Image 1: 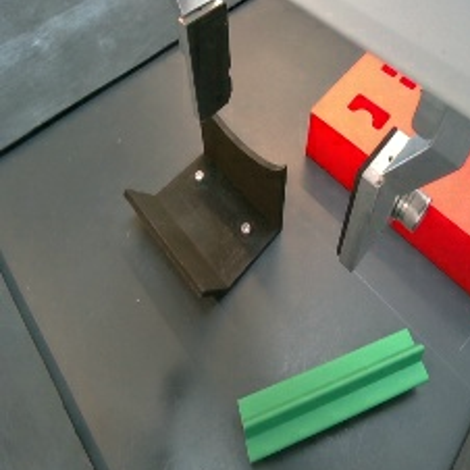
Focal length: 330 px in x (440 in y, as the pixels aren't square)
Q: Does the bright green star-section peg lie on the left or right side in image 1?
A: right
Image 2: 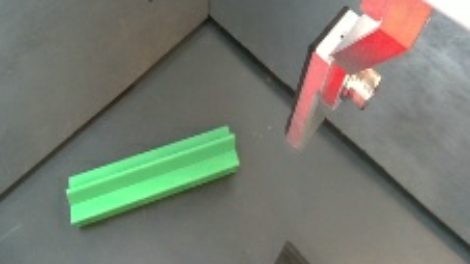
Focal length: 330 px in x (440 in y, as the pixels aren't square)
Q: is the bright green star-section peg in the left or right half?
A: left
